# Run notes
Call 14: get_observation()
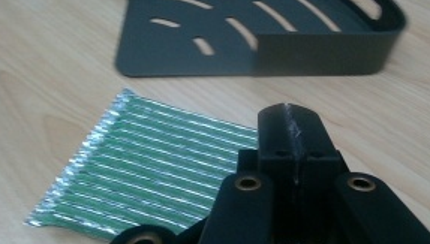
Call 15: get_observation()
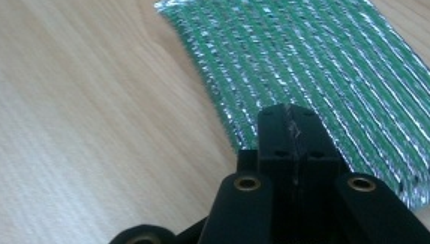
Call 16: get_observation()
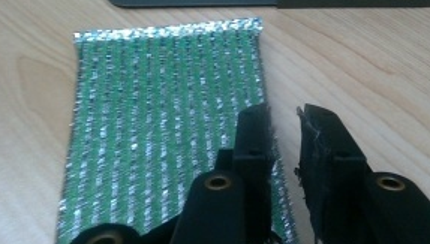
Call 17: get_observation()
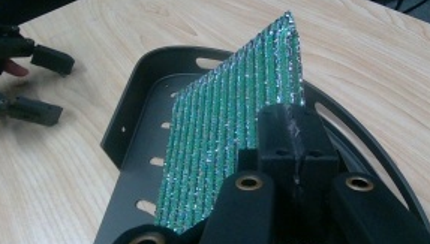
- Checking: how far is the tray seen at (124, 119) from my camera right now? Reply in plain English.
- About 29.5 centimeters.
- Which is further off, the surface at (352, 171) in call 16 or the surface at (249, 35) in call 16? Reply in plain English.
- I think the surface at (249, 35) in call 16.
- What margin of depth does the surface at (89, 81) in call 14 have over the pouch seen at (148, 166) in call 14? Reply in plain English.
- The surface at (89, 81) in call 14 sits 5.2 centimeters further back.
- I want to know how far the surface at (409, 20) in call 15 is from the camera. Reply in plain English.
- 16.0 centimeters or so.
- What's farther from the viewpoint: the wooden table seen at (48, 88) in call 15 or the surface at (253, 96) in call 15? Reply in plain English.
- I'd go with the wooden table seen at (48, 88) in call 15.
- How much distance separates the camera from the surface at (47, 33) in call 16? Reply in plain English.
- Close to 18.7 centimeters.
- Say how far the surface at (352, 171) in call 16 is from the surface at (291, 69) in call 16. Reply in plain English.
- It comes to 10.5 centimeters.
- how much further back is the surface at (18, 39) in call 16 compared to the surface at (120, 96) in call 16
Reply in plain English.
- Roughly 2.5 centimeters.
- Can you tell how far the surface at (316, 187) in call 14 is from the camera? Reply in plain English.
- The surface at (316, 187) in call 14 sits about 7.7 centimeters away.
